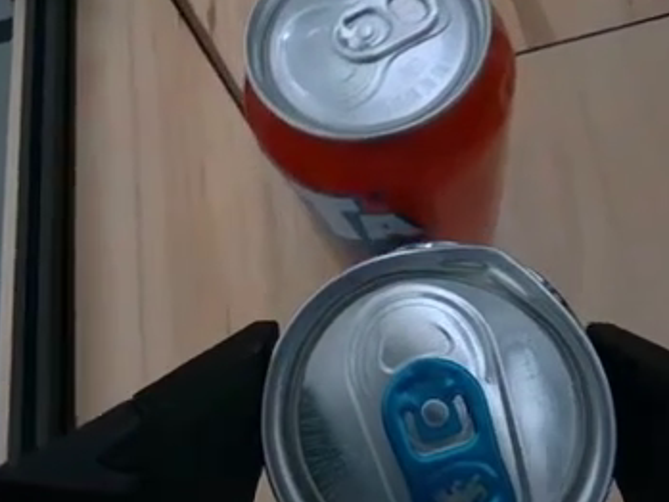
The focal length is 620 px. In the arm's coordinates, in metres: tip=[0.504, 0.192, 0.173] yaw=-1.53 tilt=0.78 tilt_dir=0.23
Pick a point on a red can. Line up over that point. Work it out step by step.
Red can: pixel (382, 77)
Going straight down, the gripper lands at: (439, 353)
Gap right in the picture: about -0.009 m
Gap up in the picture: about 0.052 m
Picture right, in the arm's axes = (cos(yaw), sin(yaw)) = (cos(-1.53), sin(-1.53)) = (0.041, -0.999)
Picture up, in the arm's axes = (-sin(yaw), cos(yaw)) = (0.999, 0.041)
Move = gap right * picture right + gap up * picture up = -0.009 * (0.041, -0.999) + 0.052 * (0.999, 0.041) = (0.052, 0.011) m
Target = tip + move = (0.504, 0.192) + (0.052, 0.011) = (0.556, 0.203) m
Distance to move = sqrt(0.052^2 + 0.011^2) = 0.053 m
Lined up before moving (within 0.02 m)? 0.053 >= 0.02, so no
